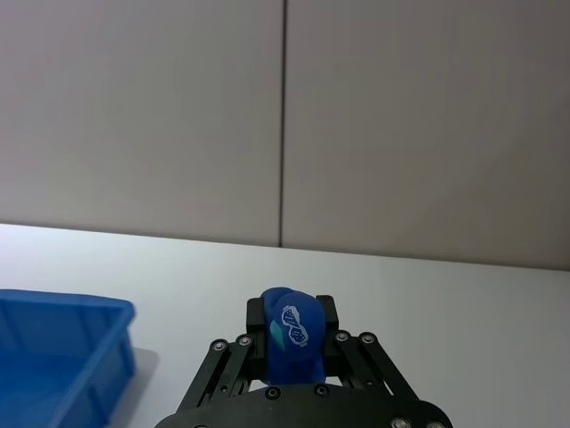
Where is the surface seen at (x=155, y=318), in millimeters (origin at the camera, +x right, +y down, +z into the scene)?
(-147, 119, 410)

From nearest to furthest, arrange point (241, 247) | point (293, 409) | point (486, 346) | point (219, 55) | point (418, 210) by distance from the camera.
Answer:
point (293, 409) < point (486, 346) < point (219, 55) < point (418, 210) < point (241, 247)

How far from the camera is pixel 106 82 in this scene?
18.74 inches

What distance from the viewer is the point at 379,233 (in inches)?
20.83

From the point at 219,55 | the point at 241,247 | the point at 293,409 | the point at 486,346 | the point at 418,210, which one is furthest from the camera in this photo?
the point at 241,247

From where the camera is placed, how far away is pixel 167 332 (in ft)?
1.286

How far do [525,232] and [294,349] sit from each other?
0.487m

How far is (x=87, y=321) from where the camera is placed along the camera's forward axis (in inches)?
13.01

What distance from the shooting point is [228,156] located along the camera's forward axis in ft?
1.651

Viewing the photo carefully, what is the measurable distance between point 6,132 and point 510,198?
0.716 metres

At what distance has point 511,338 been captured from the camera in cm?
39.7

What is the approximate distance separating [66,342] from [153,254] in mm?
191

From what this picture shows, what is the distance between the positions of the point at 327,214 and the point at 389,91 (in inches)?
7.16

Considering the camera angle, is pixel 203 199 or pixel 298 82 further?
pixel 203 199

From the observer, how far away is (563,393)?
33.9cm

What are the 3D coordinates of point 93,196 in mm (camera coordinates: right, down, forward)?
(-297, -27, 559)

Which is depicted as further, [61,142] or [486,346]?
[61,142]

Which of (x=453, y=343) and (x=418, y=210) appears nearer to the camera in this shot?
(x=453, y=343)

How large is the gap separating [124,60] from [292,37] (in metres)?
0.217

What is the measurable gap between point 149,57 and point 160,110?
6.5 cm

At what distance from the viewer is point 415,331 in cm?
40.5

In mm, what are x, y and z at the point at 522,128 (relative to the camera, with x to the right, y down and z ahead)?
(287, -103, 440)

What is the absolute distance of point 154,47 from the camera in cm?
44.9
